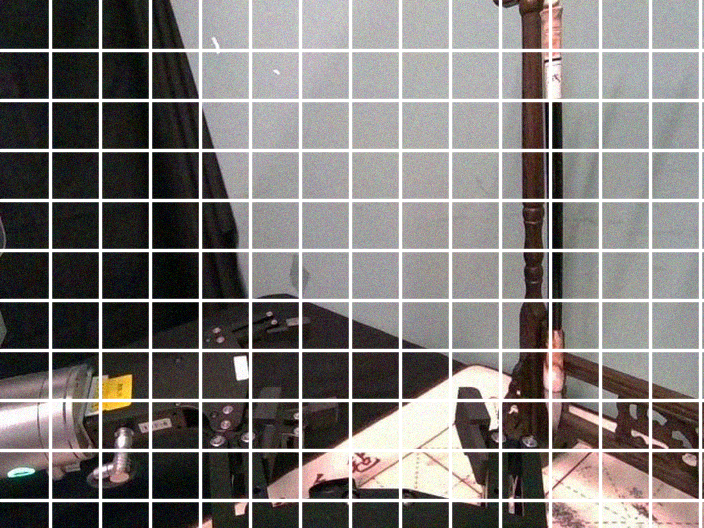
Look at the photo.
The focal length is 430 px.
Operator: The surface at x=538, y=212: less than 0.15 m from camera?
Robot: nope
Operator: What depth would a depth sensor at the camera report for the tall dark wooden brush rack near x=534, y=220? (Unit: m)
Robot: 0.254 m
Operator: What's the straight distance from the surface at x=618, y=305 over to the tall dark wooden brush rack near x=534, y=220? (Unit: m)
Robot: 0.144 m
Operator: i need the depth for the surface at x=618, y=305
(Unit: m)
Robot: 0.337 m
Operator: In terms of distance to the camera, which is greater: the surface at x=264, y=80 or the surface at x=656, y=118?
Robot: the surface at x=264, y=80
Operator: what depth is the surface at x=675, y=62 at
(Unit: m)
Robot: 0.272 m
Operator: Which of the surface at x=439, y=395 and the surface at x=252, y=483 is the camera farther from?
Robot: the surface at x=439, y=395
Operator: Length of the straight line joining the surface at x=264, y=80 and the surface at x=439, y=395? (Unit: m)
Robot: 0.506 m
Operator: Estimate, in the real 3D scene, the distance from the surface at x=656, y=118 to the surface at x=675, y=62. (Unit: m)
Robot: 0.034 m
